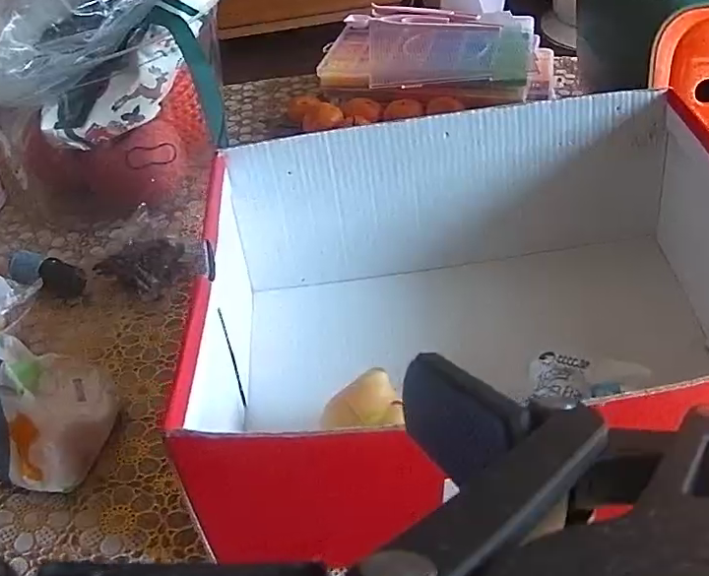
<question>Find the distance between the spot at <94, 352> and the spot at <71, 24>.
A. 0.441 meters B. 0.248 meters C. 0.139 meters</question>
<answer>B</answer>
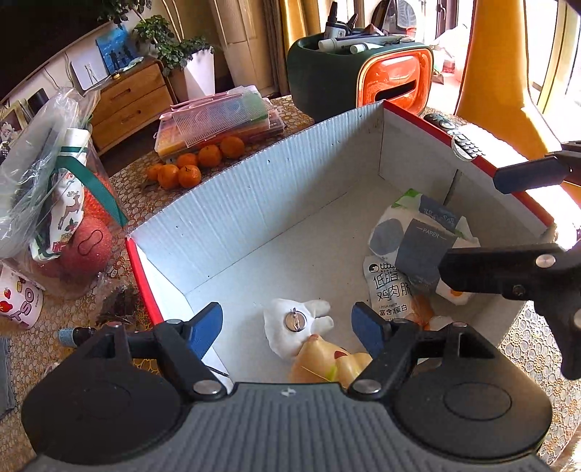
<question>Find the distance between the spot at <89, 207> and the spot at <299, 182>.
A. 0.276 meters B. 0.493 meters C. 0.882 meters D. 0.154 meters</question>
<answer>A</answer>
